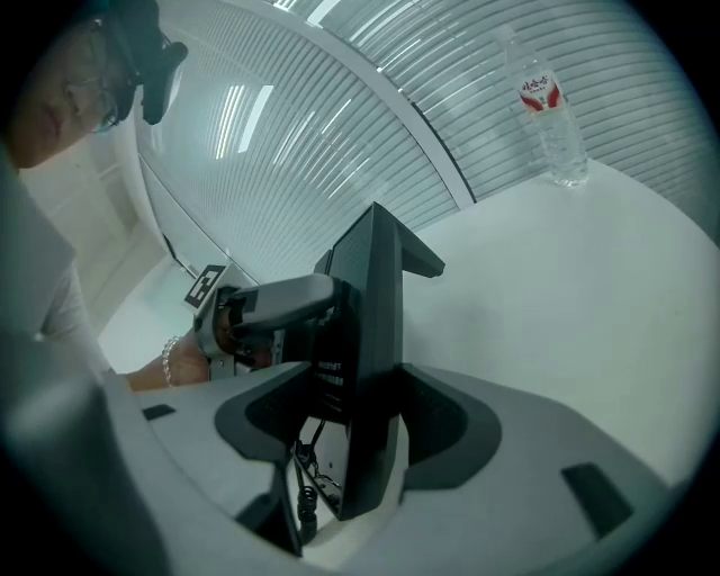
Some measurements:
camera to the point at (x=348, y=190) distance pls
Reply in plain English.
It's about 41.7 centimeters away.
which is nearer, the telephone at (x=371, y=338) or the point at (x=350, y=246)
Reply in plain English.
The telephone at (x=371, y=338) is nearer the lens.
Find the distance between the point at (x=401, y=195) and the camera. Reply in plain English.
Close to 38.2 centimeters.
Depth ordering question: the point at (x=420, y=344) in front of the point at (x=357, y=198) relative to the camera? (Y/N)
Y
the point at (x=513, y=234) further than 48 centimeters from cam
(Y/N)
N
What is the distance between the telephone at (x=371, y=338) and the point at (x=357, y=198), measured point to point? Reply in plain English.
Straight line: 41.6 centimeters.
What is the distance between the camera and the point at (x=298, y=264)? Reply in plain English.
That's 71.1 centimeters.
